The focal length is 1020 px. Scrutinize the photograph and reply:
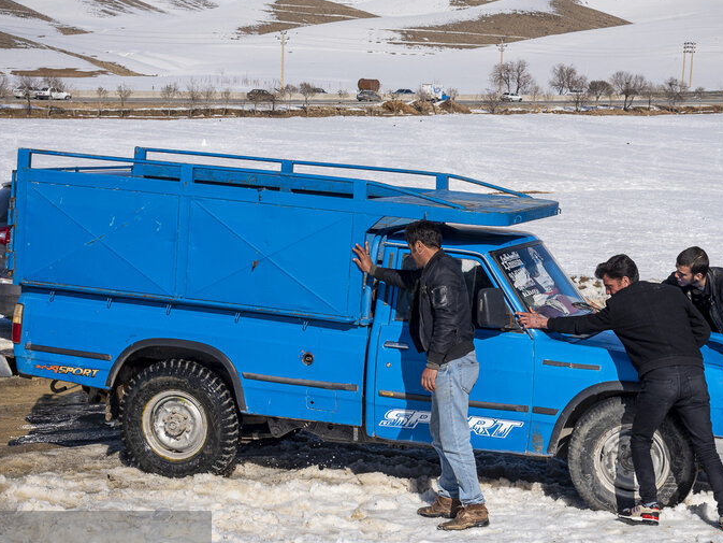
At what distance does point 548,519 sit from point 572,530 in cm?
27

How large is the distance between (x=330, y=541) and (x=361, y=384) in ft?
4.09

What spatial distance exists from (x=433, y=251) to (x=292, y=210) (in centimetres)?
129

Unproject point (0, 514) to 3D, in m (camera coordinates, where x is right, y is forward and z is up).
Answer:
(-2.28, 6.55, -1.54)

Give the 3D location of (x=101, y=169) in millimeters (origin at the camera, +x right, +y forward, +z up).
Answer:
(-2173, 8723, 852)

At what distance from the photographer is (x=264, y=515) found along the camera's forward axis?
22.3 feet

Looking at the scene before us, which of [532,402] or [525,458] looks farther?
[525,458]

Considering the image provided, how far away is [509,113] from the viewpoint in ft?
193

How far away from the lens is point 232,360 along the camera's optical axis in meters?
7.57

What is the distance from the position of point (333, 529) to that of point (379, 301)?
167 centimetres

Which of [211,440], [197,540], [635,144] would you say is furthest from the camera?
[635,144]

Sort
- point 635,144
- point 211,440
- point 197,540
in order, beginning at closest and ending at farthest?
point 197,540, point 211,440, point 635,144

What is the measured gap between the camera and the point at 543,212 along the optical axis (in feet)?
25.7

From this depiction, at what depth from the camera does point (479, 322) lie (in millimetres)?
6830

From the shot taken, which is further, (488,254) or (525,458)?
(525,458)

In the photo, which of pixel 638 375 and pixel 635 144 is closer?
pixel 638 375

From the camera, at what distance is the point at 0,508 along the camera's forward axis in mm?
6702

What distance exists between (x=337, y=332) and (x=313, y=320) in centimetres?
21

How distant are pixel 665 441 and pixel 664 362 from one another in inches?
29.2

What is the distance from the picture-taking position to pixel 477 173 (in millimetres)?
33154

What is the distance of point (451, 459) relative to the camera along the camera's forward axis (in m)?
6.65

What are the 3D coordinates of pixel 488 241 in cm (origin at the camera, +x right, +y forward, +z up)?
(92, 733, 22)

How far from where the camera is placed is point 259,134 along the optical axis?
43304mm
